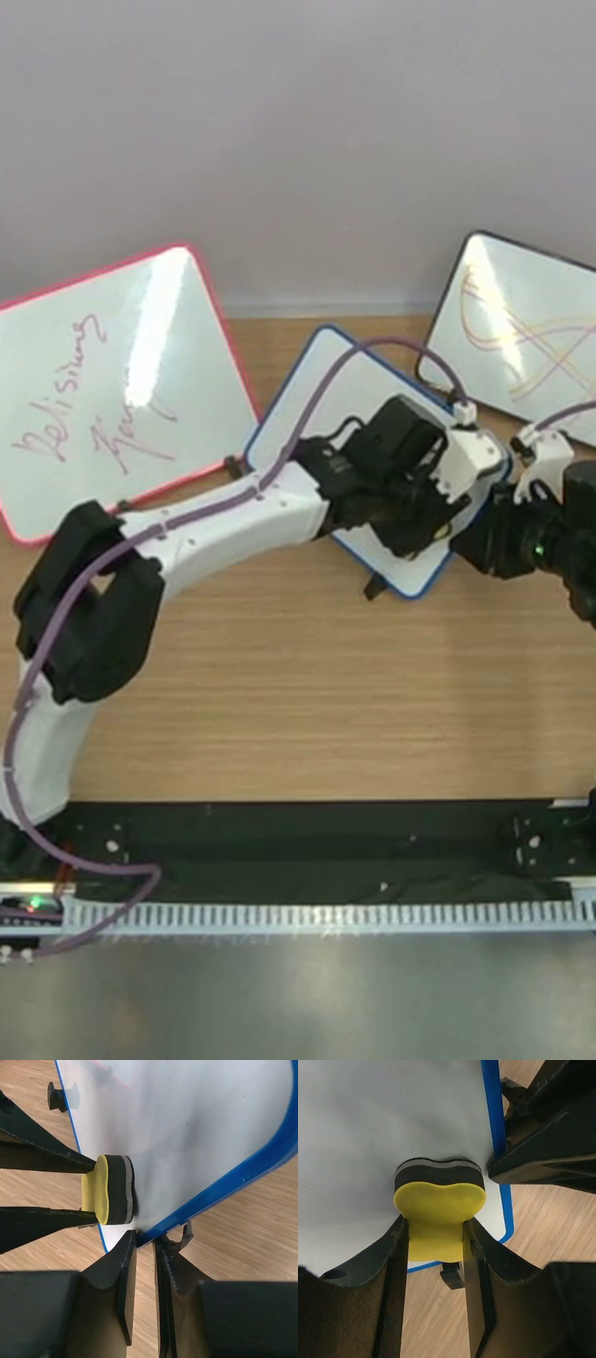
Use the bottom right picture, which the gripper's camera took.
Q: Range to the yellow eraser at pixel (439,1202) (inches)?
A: Around 4.7 in
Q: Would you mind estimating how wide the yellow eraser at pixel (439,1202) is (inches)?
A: Around 1.4 in
